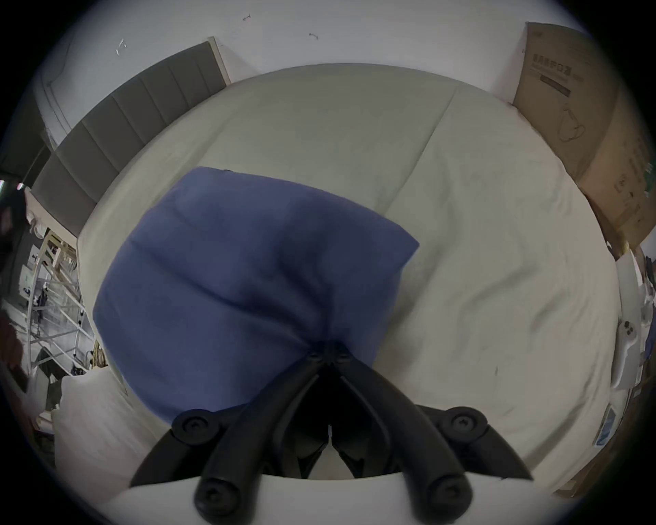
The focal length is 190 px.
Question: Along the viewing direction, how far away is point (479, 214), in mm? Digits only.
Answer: 138

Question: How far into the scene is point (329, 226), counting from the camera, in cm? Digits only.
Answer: 14.0

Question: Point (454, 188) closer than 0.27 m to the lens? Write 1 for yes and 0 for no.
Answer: 1

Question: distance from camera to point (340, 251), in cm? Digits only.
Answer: 13.3

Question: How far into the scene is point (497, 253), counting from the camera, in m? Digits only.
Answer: 0.121

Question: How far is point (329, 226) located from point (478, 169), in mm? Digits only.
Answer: 193

